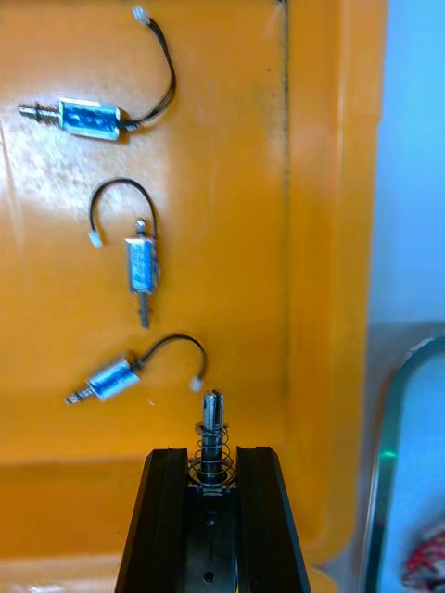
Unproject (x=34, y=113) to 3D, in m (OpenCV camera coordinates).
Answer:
(-0.092, -0.089, 0.185)

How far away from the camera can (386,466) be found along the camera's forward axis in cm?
24.6

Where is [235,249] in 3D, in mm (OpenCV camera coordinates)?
(12, -22, 210)

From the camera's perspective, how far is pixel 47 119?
187 mm

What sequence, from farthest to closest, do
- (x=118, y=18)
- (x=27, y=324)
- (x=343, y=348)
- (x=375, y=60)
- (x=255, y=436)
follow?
(x=255, y=436)
(x=27, y=324)
(x=118, y=18)
(x=343, y=348)
(x=375, y=60)

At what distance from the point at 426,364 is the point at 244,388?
117mm

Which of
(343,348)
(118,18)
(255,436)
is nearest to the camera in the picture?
(343,348)

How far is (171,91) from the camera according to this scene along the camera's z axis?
18.7cm

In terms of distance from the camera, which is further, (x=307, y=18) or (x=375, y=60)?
(x=307, y=18)

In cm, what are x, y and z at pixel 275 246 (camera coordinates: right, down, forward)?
(3.6, -2.4, 21.0)

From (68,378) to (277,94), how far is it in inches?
8.11

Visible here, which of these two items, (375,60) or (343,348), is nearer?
(375,60)

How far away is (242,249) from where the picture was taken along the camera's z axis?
0.690 feet

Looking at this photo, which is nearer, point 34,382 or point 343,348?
point 343,348

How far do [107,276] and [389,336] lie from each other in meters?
0.177

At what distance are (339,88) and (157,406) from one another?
7.87 inches

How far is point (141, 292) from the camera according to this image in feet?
0.670

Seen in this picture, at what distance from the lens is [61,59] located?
7.23 inches

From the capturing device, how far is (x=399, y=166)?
0.202 metres

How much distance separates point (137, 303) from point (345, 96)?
5.87 inches

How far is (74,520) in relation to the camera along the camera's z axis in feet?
0.672

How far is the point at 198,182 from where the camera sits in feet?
0.658

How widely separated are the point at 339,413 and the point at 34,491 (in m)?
0.194
